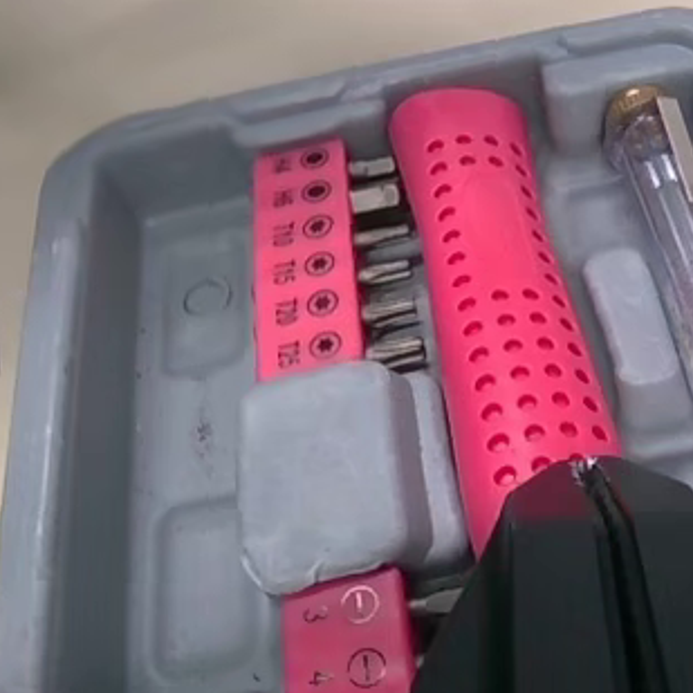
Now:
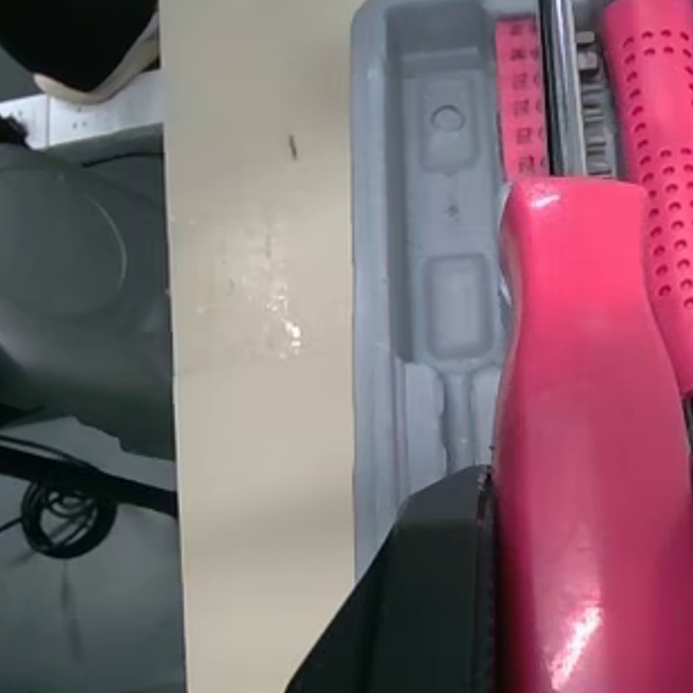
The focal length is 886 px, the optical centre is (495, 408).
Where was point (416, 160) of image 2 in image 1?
[150, 361]
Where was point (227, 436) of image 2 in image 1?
out of view
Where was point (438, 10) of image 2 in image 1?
[181, 151]
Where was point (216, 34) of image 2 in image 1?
out of view
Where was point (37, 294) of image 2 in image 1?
out of view
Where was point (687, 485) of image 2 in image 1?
on the gripper
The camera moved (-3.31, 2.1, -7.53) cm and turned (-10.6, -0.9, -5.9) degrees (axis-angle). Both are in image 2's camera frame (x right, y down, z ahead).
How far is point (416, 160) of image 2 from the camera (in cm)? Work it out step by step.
Same point in image 1: (150, 361)
Lens distortion: small
With the camera's turn undone = (150, 361) rotated by (10.6, 0.9, 5.9) degrees = (171, 158)
Parallax in x = 171 - 416 = -245 px
Pixels from centre = 171 - 495 = -324 px
Depth = (focal length * move right - pixels from centre * move ahead) / parallax = (886 * (-3.31) - (-324) * (-7.53)) / (-245) = (-2932.66 - 2439.72) / (-245) = -5372.38 / (-245) = 21.9 cm
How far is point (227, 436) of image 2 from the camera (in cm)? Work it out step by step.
Same point in image 1: out of view, so can't triangulate
Estimated depth ~ 20.7 cm
